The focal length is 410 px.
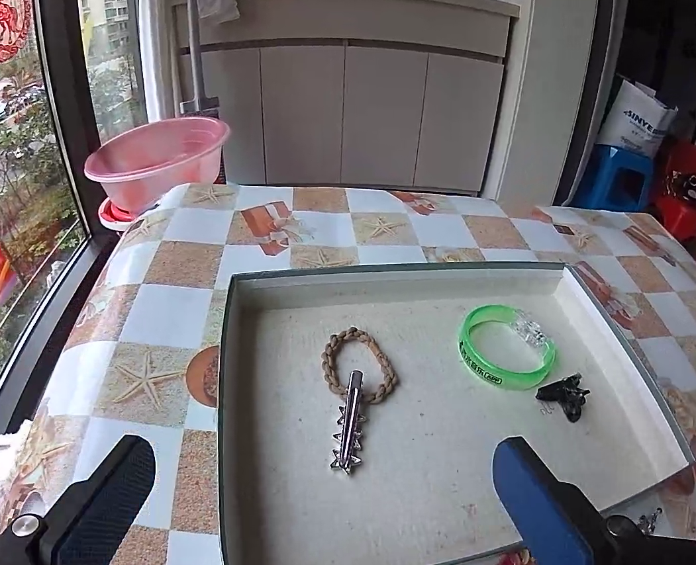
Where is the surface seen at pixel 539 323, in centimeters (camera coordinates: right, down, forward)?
(16.2, 3.1, 31.7)

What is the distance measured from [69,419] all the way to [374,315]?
0.761 ft

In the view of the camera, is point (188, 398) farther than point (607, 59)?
No

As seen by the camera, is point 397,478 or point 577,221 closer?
point 397,478

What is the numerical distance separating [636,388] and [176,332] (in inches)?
13.75

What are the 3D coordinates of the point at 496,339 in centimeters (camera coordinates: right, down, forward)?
(11.5, 4.2, 29.8)

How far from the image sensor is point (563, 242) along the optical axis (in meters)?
0.432

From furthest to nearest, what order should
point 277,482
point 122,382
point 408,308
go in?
point 408,308
point 122,382
point 277,482

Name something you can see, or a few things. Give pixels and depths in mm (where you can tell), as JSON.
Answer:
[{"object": "translucent green bangle", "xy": [506, 347]}, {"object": "table", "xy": [160, 266], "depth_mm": 335}, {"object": "shallow tray", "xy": [458, 511], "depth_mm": 193}, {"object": "silver spiked hair clip", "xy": [349, 429], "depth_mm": 223}, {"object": "pink basin", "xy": [157, 161]}, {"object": "brown braided bracelet", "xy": [359, 362]}]

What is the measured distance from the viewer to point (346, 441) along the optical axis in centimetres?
21.8

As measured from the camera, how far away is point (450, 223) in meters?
0.438

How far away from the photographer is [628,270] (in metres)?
0.403

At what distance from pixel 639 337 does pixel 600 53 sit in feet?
4.393

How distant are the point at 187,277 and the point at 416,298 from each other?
193mm

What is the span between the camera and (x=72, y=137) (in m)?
0.866

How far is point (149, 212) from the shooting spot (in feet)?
1.381

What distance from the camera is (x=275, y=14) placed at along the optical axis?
1.133 metres

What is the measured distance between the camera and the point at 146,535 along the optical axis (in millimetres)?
165
